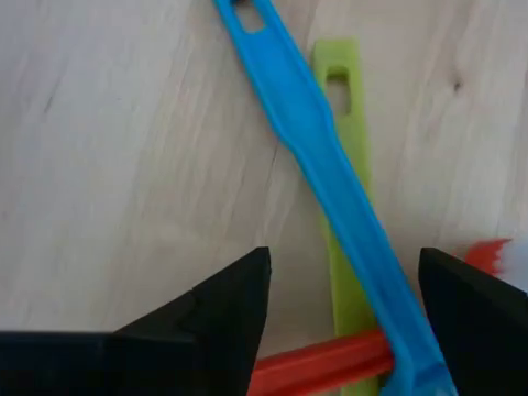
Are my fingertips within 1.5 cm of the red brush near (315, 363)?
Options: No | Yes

No

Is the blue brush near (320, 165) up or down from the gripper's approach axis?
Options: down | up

up

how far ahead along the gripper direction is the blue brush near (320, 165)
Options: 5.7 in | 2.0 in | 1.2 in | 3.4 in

1.2 in

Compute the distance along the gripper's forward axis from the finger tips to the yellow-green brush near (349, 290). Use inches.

0.5 in

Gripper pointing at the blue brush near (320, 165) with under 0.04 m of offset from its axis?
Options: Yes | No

Yes

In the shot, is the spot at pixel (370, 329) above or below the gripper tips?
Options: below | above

below

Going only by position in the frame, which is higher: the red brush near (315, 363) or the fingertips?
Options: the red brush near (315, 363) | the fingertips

the fingertips

